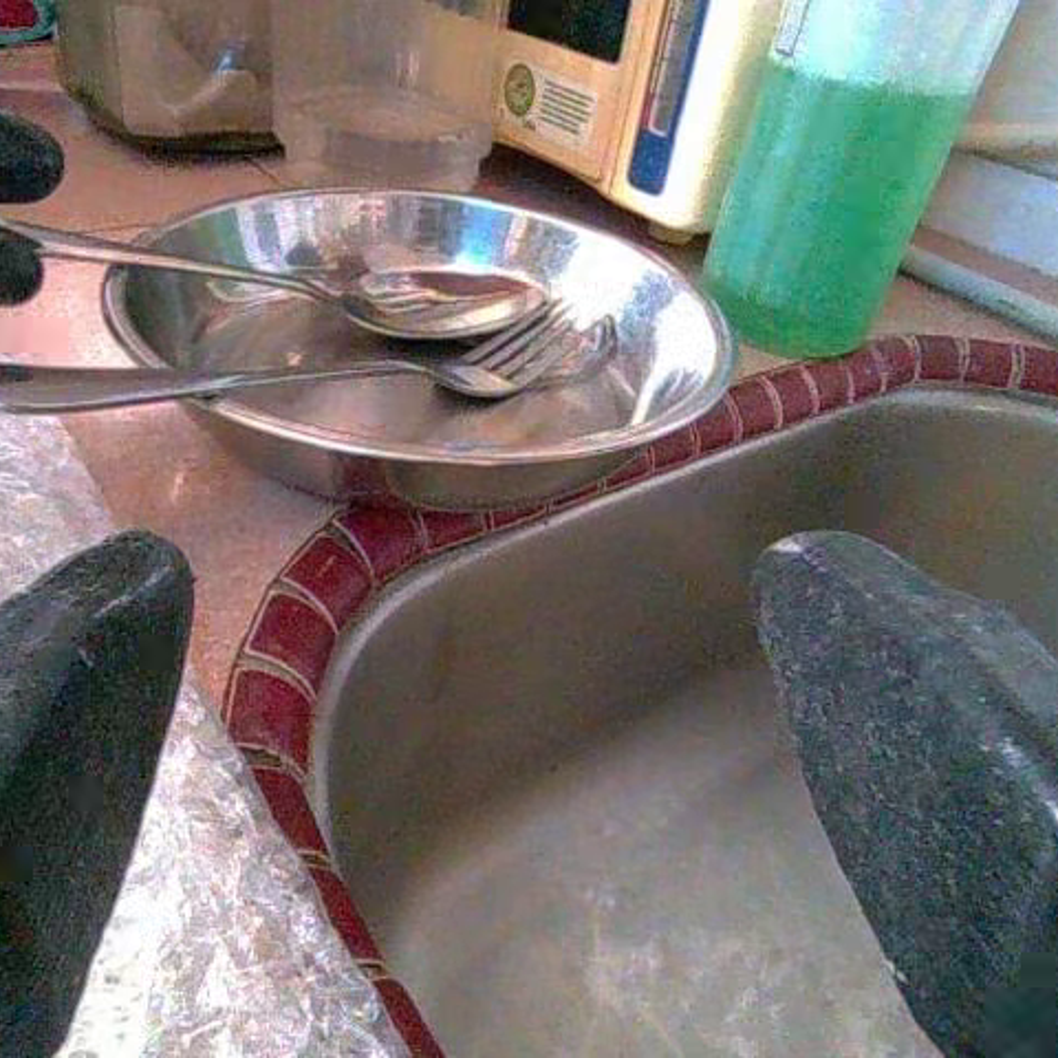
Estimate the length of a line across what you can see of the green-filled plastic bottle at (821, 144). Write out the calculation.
Real size ≈ 5.8 cm
Opposite edges: (754, 115), (929, 192)
Apparent size = √((929 - 754)² + (192 - 115)²) = 191 px
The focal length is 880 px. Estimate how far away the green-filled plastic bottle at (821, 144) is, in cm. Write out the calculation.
Distance from the camera = focal length · real size / apparent size = 880 · 5.8 / 191 = 26.7 cm
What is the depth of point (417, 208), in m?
0.295
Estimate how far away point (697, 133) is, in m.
0.302
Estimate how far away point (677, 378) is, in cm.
23.4
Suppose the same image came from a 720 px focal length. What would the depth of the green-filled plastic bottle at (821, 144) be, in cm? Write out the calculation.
Distance from the camera = focal length · real size / apparent size = 720 · 5.8 / 191 = 21.9 cm
